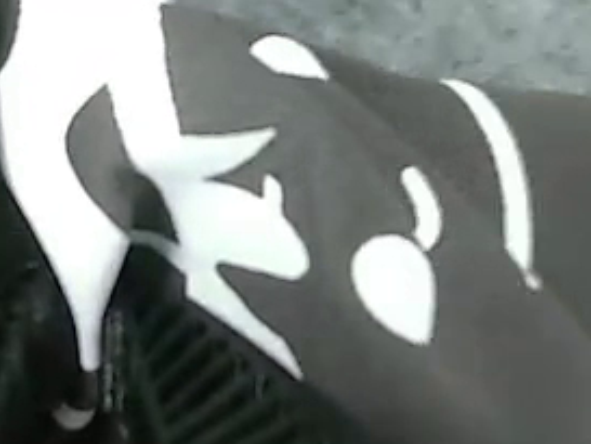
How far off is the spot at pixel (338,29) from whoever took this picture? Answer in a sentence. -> Seen from the camera, the spot at pixel (338,29) lies at a depth of 15.5 cm.
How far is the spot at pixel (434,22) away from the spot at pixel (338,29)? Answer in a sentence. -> The straight-line distance between the spot at pixel (434,22) and the spot at pixel (338,29) is 1.6 cm.
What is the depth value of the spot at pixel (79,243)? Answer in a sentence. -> The spot at pixel (79,243) has a depth from the camera of 12.3 cm.
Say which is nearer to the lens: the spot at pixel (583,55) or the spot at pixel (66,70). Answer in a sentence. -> Out of the spot at pixel (583,55) and the spot at pixel (66,70), closest to the camera is the spot at pixel (66,70).
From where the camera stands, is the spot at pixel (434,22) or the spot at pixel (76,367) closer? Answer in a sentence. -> Of the spot at pixel (76,367) and the spot at pixel (434,22), the one nearer the lens is the spot at pixel (76,367).
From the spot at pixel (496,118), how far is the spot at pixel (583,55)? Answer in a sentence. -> Between the spot at pixel (496,118) and the spot at pixel (583,55), the distance is 3.0 cm.
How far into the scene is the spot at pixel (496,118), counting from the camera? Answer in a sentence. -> From where the picture was taken, the spot at pixel (496,118) is about 14.7 cm away.
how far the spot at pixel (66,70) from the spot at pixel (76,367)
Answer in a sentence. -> Going straight from the spot at pixel (66,70) to the spot at pixel (76,367) covers 3.9 cm.
